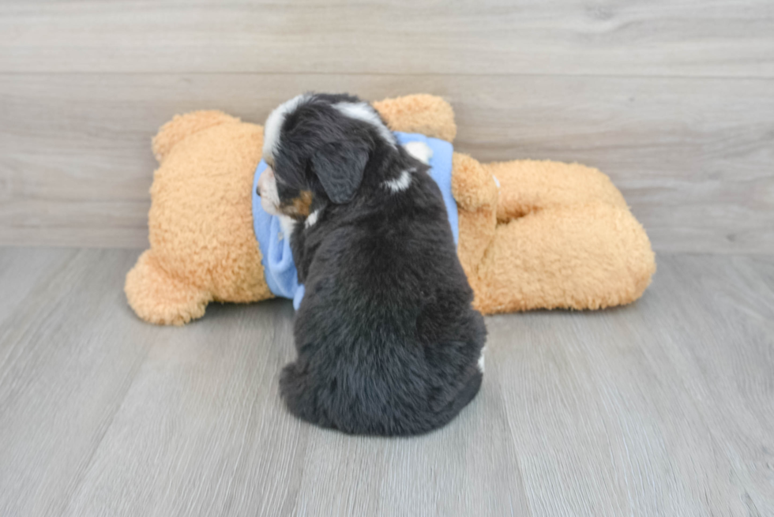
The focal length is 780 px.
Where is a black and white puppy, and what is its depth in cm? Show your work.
Location: (370, 274)
Edge pixels: (320, 94), (412, 432)
Size in the image = √((412 - 320)² + (432 - 94)²) = 350 px
Real size ≈ 26.4 cm
Distance = focal length × real size / size in the image = 780 × 26.4 / 350 = 58.8 cm
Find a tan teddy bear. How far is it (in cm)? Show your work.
Location: (496, 225)
Edge pixels: (148, 217), (646, 237)
Size in the image = √((646 - 148)² + (237 - 217)²) = 498 px
Real size ≈ 45.9 cm
Distance = focal length × real size / size in the image = 780 × 45.9 / 498 = 71.9 cm
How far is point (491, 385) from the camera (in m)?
0.647
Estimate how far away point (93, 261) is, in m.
0.818
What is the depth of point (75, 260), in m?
0.819
